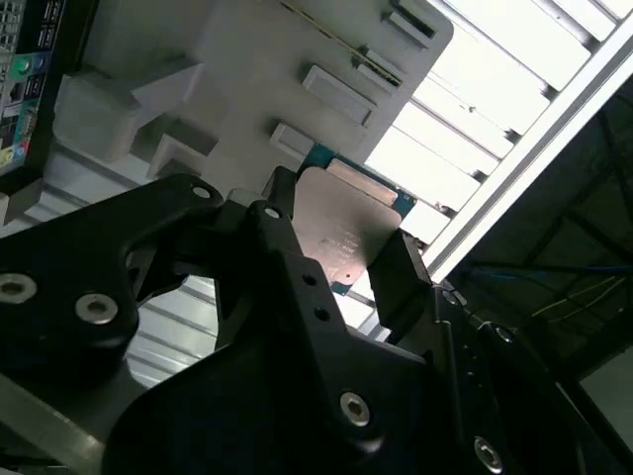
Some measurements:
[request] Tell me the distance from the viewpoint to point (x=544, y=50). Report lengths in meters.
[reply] roughly 0.282 m
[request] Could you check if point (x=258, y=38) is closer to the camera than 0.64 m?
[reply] yes
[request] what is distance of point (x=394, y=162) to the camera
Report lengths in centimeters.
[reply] roughly 32.1 cm
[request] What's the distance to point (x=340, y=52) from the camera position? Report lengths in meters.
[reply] roughly 0.275 m
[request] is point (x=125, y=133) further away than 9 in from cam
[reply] no
